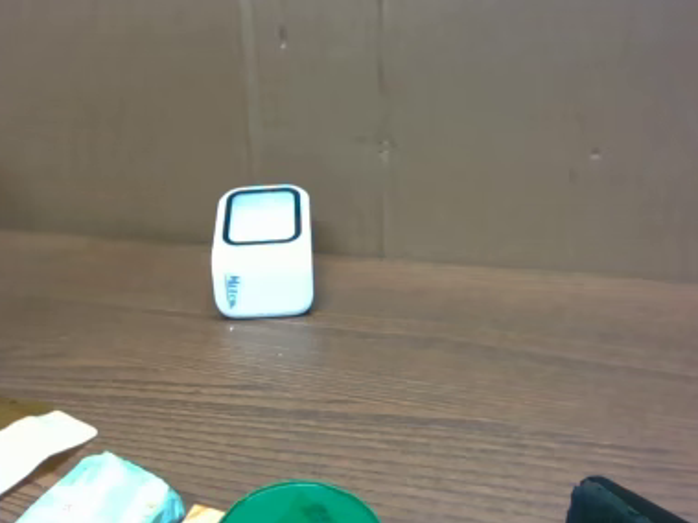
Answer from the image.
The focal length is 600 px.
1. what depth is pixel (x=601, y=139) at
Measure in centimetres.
~55.6cm.
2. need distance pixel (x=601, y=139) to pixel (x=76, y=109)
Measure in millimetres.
~578mm.
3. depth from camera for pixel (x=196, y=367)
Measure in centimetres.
~46.4cm.
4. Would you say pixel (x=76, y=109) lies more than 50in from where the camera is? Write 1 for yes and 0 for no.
0
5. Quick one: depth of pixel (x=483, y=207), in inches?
~24.0in.
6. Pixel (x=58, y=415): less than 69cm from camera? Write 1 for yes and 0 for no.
1
